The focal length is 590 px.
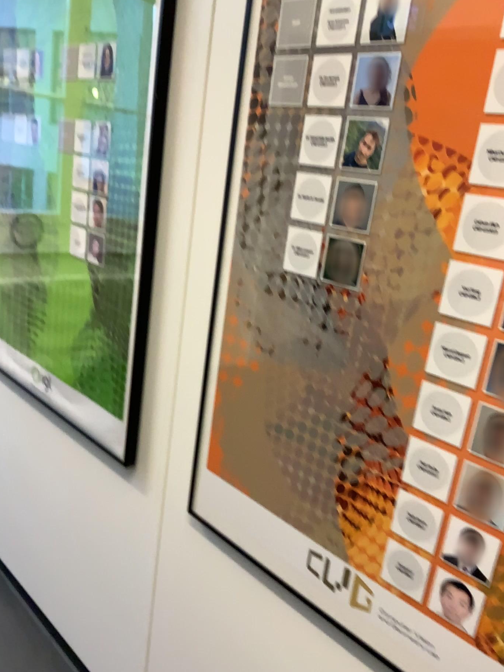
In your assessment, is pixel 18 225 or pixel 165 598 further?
pixel 18 225

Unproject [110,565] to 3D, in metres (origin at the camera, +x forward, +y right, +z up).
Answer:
(1.62, -0.39, -0.63)

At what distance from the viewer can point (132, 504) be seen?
1499mm

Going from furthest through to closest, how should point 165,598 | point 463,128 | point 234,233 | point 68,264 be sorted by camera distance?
point 68,264 > point 165,598 > point 234,233 > point 463,128

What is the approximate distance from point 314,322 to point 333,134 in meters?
0.30

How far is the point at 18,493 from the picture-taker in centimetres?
203

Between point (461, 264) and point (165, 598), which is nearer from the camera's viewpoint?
point (461, 264)

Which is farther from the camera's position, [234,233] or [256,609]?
[256,609]

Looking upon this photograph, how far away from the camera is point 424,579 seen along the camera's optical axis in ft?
2.94

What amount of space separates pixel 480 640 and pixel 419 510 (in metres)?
0.19

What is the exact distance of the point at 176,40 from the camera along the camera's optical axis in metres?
1.19

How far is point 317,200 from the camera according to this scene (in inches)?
37.8

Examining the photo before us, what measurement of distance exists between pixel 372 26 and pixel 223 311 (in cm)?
55

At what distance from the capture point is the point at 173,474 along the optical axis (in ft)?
4.43

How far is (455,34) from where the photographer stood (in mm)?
771

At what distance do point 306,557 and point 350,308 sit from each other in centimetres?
46

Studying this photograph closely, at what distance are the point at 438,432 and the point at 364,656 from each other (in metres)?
0.46

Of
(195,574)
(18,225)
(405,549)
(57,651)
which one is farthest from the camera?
(57,651)

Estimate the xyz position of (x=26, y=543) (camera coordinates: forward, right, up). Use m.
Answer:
(2.02, -0.77, -0.71)

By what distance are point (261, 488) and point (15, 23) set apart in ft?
4.57

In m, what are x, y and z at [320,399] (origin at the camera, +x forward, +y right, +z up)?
(1.01, 0.12, -0.11)

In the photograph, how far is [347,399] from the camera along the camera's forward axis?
3.16ft

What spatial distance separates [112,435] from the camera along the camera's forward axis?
4.89 feet
